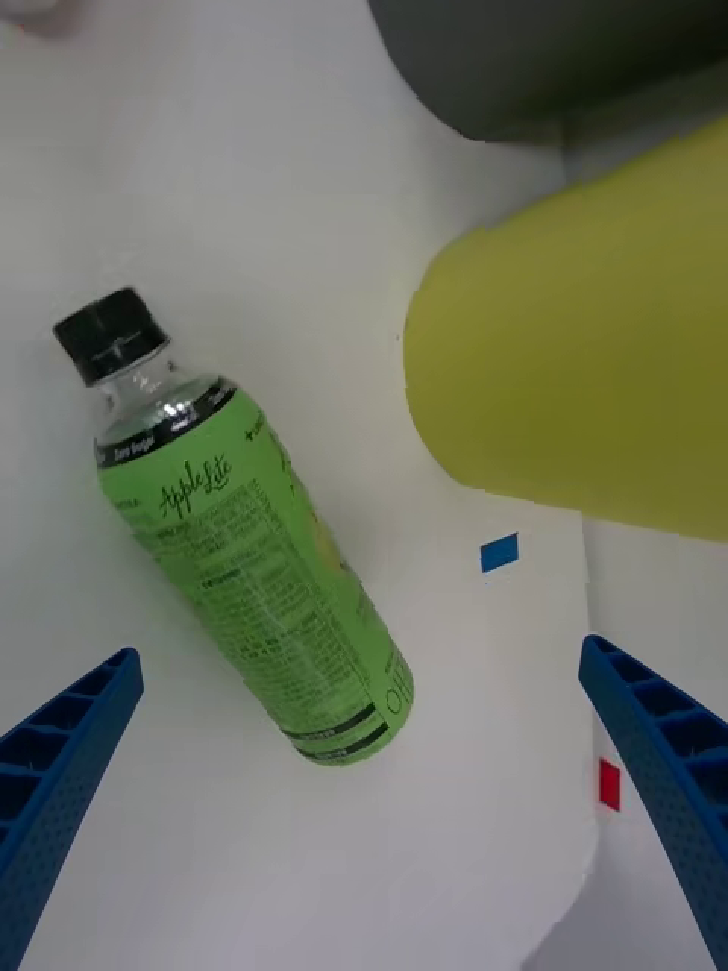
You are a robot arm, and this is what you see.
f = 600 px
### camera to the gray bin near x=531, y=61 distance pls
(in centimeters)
Roughly 26.8 cm.

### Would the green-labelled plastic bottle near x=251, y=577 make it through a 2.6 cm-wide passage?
Nope.

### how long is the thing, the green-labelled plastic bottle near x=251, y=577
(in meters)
Roughly 0.202 m.

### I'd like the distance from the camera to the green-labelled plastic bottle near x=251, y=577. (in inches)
Roughly 8.2 in.

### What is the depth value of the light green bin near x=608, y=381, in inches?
Roughly 8.8 in.

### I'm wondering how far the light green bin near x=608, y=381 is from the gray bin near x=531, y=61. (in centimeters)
Roughly 16.0 cm.

